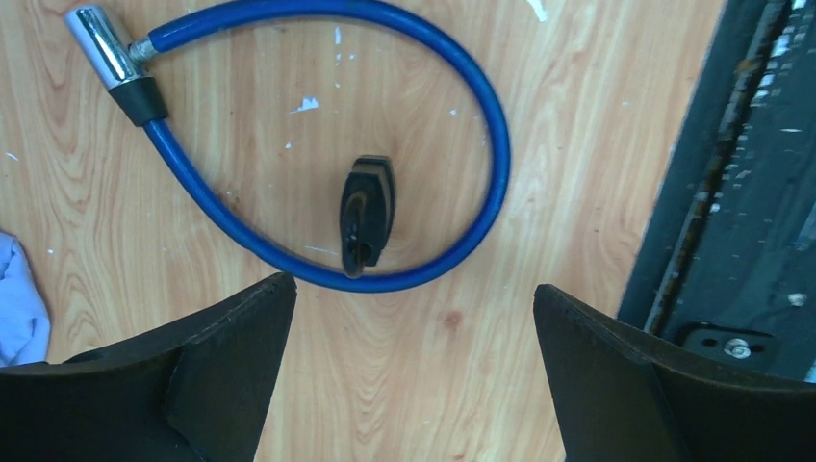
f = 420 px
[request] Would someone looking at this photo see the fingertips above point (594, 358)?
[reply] Yes.
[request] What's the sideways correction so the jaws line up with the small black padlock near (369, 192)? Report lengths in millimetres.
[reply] Left 24 millimetres.
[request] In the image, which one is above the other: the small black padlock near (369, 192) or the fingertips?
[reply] The small black padlock near (369, 192).
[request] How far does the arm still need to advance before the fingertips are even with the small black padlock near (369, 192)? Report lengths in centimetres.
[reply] ~7.1 centimetres.
